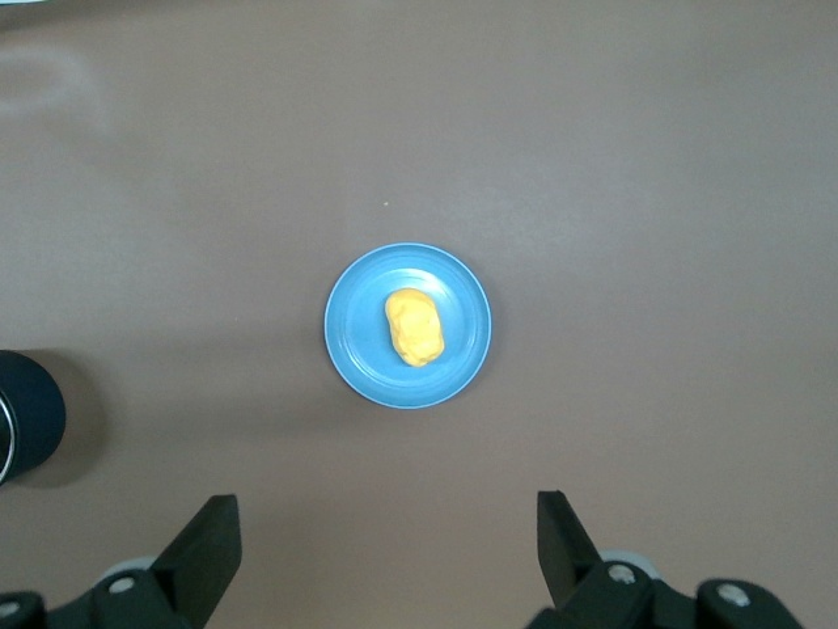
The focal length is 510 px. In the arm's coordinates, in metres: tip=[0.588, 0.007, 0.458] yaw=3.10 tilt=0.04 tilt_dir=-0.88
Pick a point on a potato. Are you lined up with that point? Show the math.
Potato: pixel (414, 326)
Where the gripper would land: (419, 338)
Error right in the picture ≈ -0.006 m
Error up in the picture ≈ 0.014 m
Picture right, in the arm's axes = (cos(yaw), sin(yaw)) = (cos(3.10), sin(3.10)) = (-0.999, 0.042)
Picture up, in the arm's axes = (-sin(yaw), cos(yaw)) = (-0.042, -0.999)
Move = error right × picture right + error up × picture up = -0.006 × (-0.999, 0.042) + 0.014 × (-0.042, -0.999) = (0.005, -0.014) m
Target = tip + move = (0.588, 0.007) + (0.005, -0.014) = (0.593, -0.007) m
Distance to move = √(0.005² + (-0.014)²) = 0.015 m
Lined up (within 0.02 m)? 0.015 < 0.02, so yes
